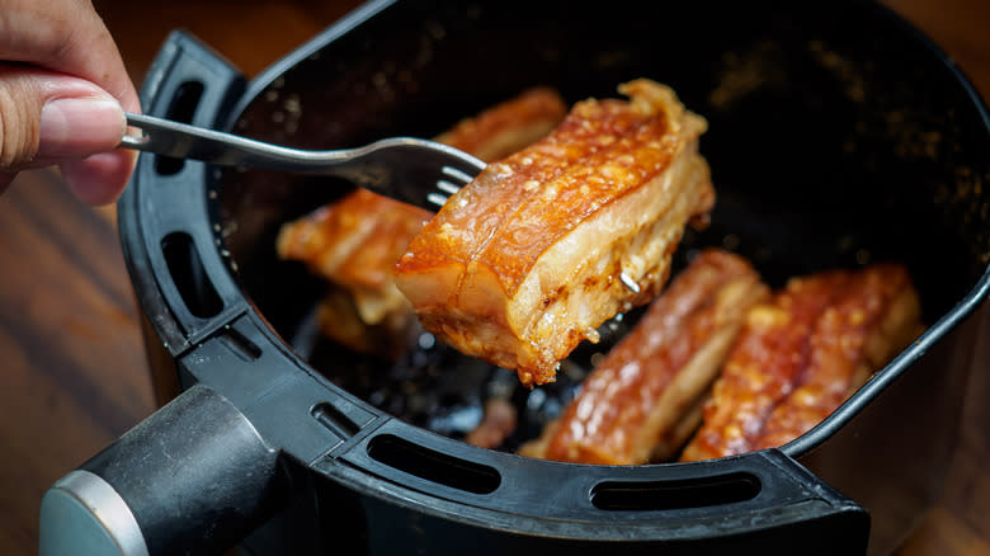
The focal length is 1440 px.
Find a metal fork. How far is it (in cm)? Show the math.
Pixel: (357, 164)
Endpoints: (126, 136), (474, 177)
Size in the image = sqrt((474 - 126)^2 + (177 - 136)^2) = 350 px
Real size: about 8.6 cm
Distance = focal length * real size / size in the image = 1440 * 8.6 / 350 = 35.4 cm
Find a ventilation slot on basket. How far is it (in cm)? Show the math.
Pixel: (675, 493)
Endpoints: (592, 499), (759, 486)
Size in the image = sqrt((759 - 592)^2 + (499 - 486)^2) = 168 px
Real size: about 3.6 cm
Distance = focal length * real size / size in the image = 1440 * 3.6 / 168 = 30.9 cm
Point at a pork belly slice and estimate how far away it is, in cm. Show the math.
Pixel: (561, 232)
Endpoints: (434, 334), (701, 118)
Size in the image = sqrt((701 - 434)^2 + (334 - 118)^2) = 343 px
Real size: about 8.0 cm
Distance = focal length * real size / size in the image = 1440 * 8.0 / 343 = 33.6 cm
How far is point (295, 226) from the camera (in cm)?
44.4
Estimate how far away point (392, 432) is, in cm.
30.9
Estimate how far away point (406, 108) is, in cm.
46.6
